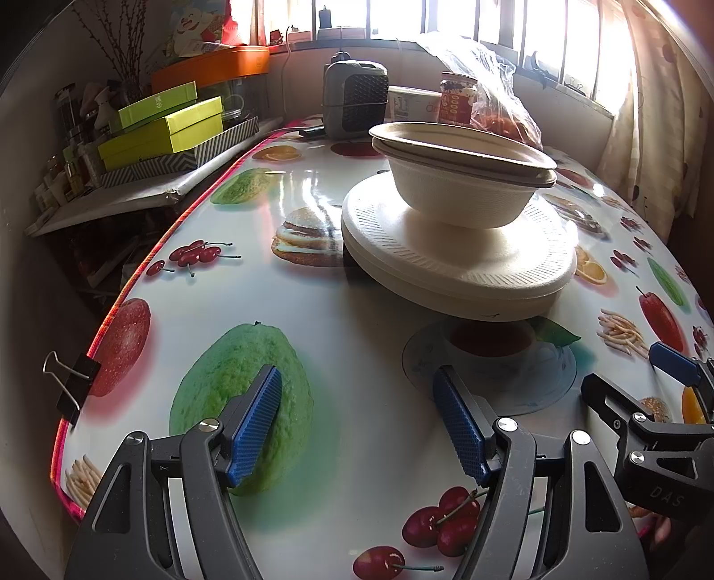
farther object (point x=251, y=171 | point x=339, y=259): point x=251, y=171
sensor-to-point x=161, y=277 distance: 0.17 m
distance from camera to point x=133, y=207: 0.30 m
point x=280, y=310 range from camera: 0.15 m
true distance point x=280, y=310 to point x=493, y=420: 0.12 m
